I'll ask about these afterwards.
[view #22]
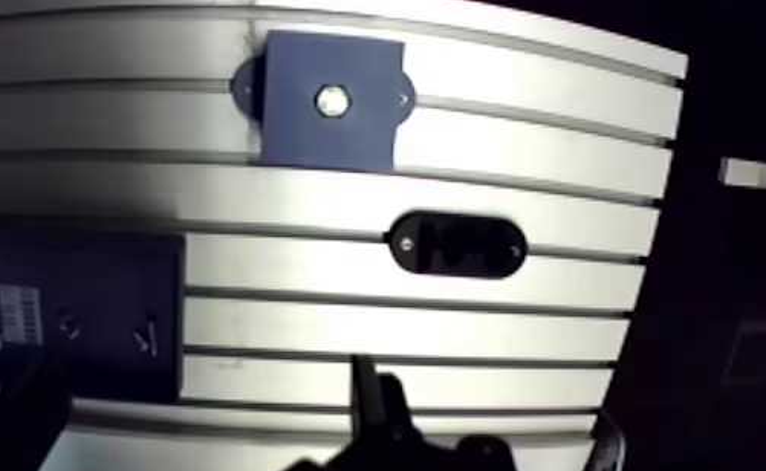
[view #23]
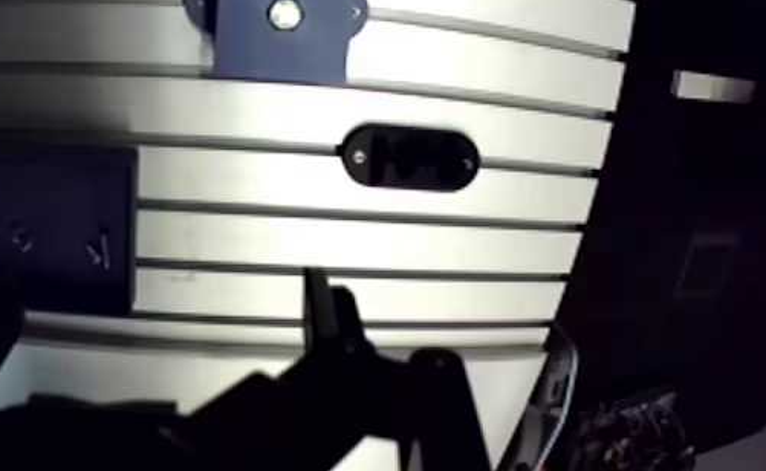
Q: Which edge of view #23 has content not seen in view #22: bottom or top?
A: bottom
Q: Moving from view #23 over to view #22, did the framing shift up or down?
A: up
